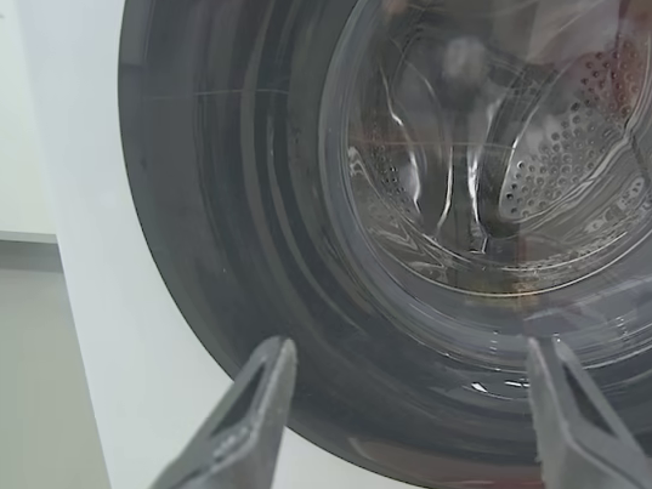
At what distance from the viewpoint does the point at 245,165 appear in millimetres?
318

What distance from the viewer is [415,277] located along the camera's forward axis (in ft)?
1.281

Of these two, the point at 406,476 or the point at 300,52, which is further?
the point at 406,476

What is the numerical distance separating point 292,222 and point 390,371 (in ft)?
0.387

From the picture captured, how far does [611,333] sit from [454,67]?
0.205 meters

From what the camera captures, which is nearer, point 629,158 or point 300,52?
point 300,52

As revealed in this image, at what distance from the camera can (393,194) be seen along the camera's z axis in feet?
1.233

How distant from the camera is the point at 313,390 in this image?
370 millimetres

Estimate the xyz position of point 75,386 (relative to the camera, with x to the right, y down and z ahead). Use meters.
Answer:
(-0.333, 0.193, 0.829)

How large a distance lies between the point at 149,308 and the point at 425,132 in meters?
0.196

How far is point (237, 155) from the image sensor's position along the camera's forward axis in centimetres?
31.4

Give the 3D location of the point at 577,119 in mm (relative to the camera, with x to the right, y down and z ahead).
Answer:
(157, -78, 362)

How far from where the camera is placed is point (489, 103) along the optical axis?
356mm

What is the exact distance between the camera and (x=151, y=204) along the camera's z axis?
12.54 inches

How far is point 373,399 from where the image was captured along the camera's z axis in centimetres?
37.9

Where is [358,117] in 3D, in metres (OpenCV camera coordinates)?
(0.019, -0.071, 0.340)

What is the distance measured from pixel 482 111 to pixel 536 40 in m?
0.049

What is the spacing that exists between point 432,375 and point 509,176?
14.0 centimetres

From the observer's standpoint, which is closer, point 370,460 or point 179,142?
point 179,142

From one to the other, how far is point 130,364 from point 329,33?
0.774 feet

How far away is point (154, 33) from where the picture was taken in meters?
0.284
